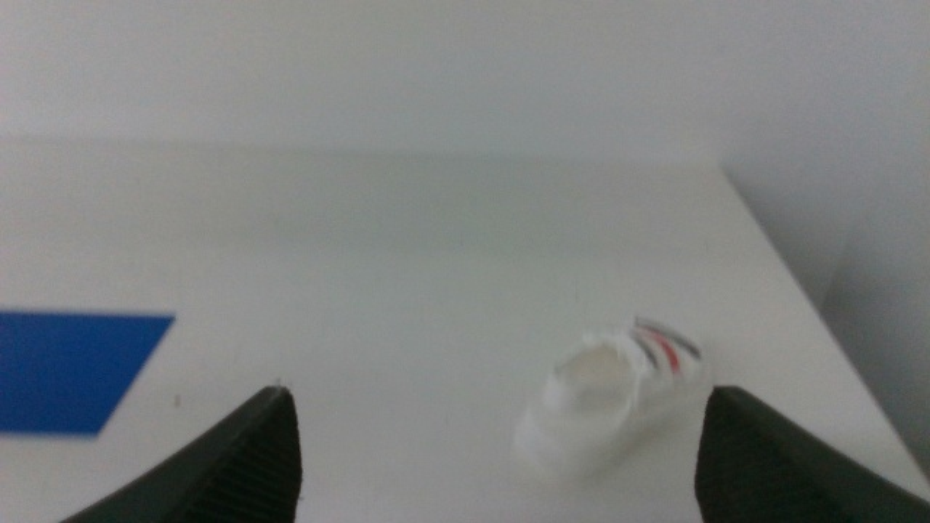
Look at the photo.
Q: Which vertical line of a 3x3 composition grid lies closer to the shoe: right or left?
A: right
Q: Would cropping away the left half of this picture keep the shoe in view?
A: yes
